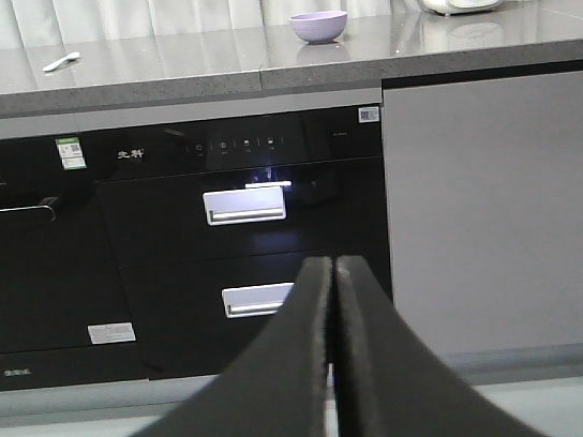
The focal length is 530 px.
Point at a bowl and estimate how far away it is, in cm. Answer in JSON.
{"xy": [315, 27], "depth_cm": 115.9}
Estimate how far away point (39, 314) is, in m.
1.222
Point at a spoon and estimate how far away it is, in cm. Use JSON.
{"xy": [74, 56], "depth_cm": 136.2}
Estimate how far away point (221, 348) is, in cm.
128.0
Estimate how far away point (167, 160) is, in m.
1.080
